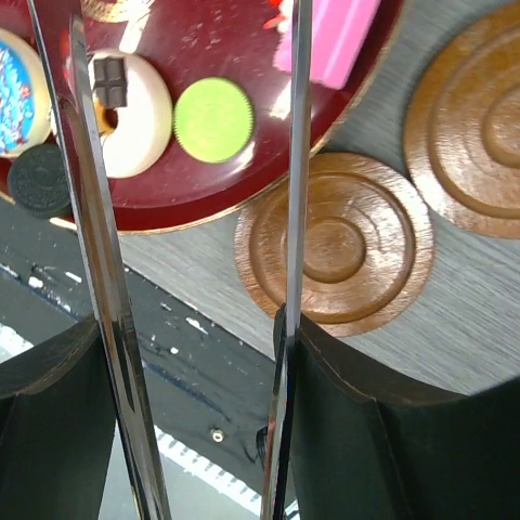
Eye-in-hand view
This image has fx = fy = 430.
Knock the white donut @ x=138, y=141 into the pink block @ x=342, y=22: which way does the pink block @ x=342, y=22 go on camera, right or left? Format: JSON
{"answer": "right"}
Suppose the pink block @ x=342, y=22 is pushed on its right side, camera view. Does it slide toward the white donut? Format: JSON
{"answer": "yes"}
